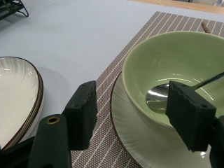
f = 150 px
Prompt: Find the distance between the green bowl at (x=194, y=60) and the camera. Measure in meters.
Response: Approx. 0.175 m.

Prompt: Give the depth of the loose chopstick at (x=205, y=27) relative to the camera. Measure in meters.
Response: Approx. 0.222 m.

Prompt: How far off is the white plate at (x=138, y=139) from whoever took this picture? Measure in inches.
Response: Approx. 6.3 in.

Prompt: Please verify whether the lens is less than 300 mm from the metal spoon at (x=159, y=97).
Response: Yep.

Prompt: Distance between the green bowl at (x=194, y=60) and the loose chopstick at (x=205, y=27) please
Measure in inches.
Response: Approx. 3.4 in.

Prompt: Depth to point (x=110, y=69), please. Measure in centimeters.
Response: Approx. 24.8 cm.

